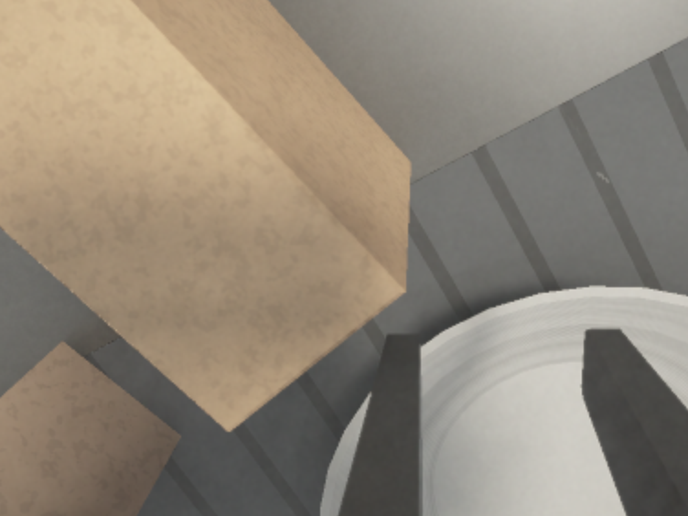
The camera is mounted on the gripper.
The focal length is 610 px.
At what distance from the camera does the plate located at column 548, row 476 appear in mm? about 209 mm
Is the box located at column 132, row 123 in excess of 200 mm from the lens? no
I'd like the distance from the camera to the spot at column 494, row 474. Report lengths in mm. about 211 mm
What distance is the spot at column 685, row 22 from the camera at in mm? about 154 mm
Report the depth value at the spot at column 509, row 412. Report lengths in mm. about 201 mm
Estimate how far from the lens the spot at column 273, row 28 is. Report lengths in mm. about 147 mm
